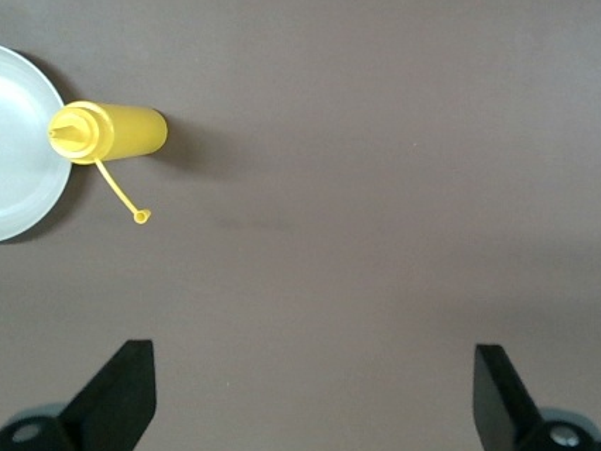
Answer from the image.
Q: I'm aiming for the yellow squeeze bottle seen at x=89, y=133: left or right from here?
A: left
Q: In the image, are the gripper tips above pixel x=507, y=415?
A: yes
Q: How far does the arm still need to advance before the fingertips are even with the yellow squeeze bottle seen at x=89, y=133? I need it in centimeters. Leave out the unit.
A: 24.6
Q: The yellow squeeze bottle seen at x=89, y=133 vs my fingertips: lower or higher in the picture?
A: higher
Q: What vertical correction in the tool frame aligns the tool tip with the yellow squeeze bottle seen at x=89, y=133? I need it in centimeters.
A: 5.0 up
